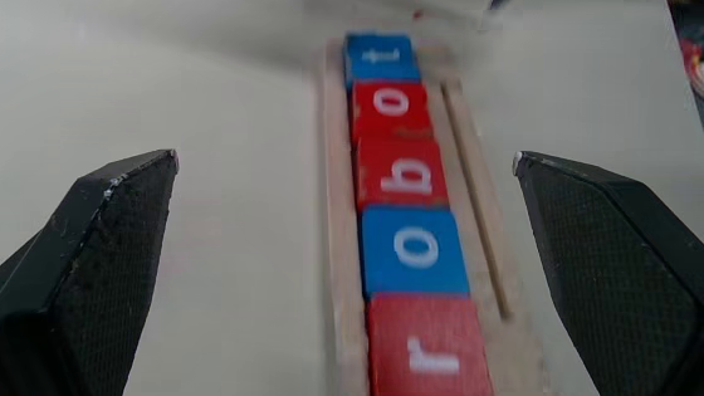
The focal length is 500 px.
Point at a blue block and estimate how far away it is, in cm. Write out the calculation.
Position in the image: (411, 255)
Endpoints: (363, 252), (461, 250)
Size in pixels = sqrt((461 - 363)^2 + (252 - 250)^2) = 98 px
Real size: about 2.9 cm
Distance = focal length * real size / size in pixels = 500 * 2.9 / 98 = 14.8 cm
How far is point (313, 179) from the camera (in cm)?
18.7
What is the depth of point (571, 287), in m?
0.08
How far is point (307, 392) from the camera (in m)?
0.13
